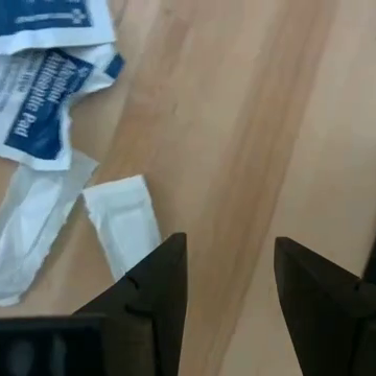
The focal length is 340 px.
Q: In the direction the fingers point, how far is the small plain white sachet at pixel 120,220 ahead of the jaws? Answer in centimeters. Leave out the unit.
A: 1.8
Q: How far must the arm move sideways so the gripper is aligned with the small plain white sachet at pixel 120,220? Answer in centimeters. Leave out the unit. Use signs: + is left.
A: +4.1
